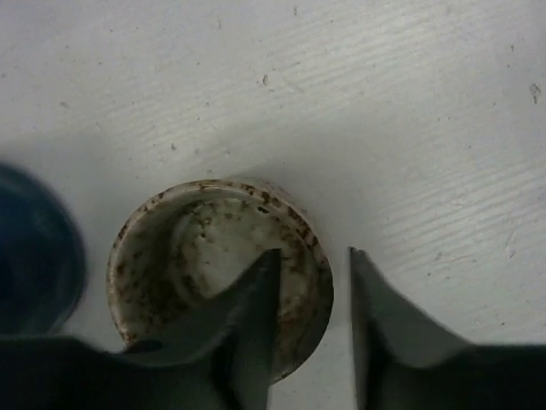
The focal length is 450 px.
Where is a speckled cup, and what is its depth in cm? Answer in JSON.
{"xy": [193, 238], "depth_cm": 17.6}
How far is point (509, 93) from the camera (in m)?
0.17
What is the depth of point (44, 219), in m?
0.16
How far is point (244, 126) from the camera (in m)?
0.17
